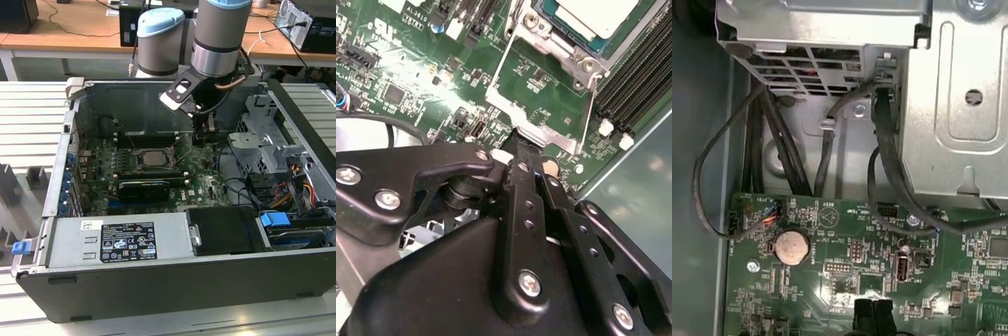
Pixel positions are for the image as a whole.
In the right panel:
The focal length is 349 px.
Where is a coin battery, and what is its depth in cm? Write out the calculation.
Location: (791, 247)
Edge pixels: (779, 234), (804, 259)
Span in the image = sqrt((804 - 779)^2 + (259 - 234)^2) = 35 px
Physical span: about 2.1 cm
Depth = focal length * physical span / span in the image = 349 * 2.1 / 35 = 20.9 cm
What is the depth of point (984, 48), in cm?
12.4
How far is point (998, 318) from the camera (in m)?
0.205
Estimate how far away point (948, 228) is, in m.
0.181
